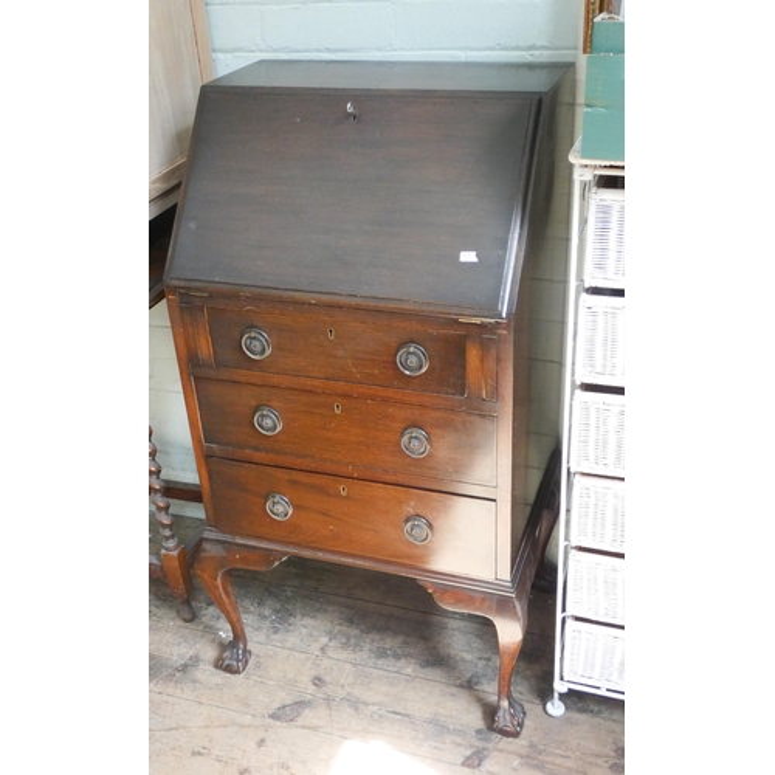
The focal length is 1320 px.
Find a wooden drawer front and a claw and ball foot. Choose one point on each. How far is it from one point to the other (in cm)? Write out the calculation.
Wooden drawer front: at (351, 430), depth ≈ 217.6 cm
Claw and ball foot: at (223, 592), depth ≈ 247.9 cm
Offset across the image ≈ 40.1 cm
Depth offset = 247.9 - 217.6 = 30.3 cm
Distance = √(offset across the image² + depth offset²) = √(40.1² + 30.3²) = 50.3 cm
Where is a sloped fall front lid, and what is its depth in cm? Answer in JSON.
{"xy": [365, 180], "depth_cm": 208.3}
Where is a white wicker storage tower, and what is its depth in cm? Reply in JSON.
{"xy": [592, 445], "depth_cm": 213.6}
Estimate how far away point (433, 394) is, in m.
2.077
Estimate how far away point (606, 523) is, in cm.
219.7
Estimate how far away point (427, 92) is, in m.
2.084
